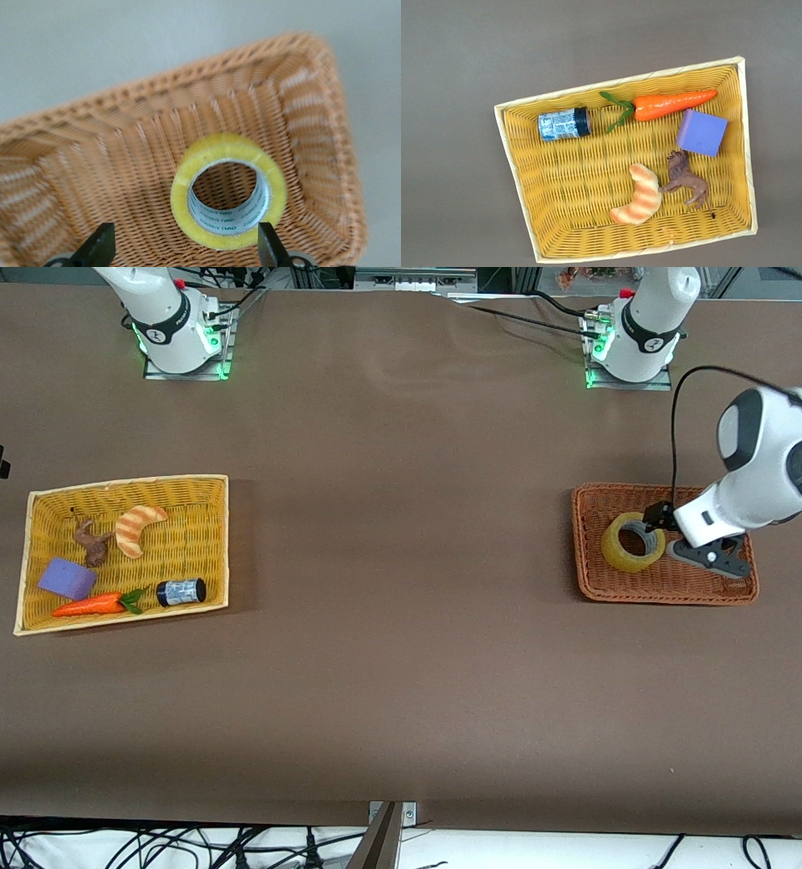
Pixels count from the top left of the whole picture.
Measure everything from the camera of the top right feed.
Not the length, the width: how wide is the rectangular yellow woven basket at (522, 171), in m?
0.383

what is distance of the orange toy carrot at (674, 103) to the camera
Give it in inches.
20.0

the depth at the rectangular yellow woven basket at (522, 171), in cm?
51.9

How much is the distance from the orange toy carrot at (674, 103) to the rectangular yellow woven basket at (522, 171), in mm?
277

